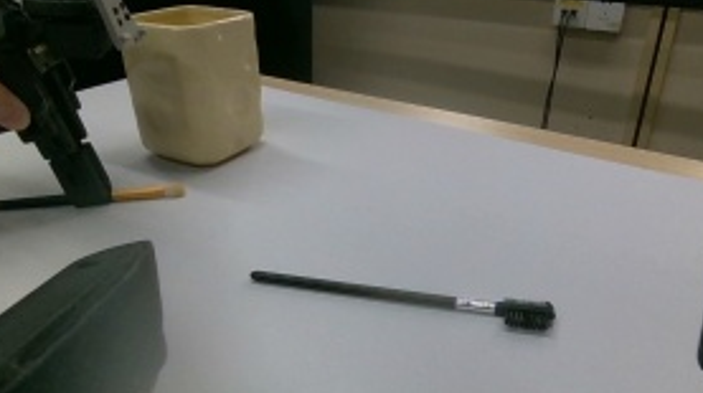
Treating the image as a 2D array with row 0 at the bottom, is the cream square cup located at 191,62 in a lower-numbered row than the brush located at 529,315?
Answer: No.
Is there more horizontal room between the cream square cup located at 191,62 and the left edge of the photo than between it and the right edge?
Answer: No.
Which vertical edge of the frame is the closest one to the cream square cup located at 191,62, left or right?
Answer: Left.
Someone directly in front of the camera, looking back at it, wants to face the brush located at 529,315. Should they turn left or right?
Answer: Left.
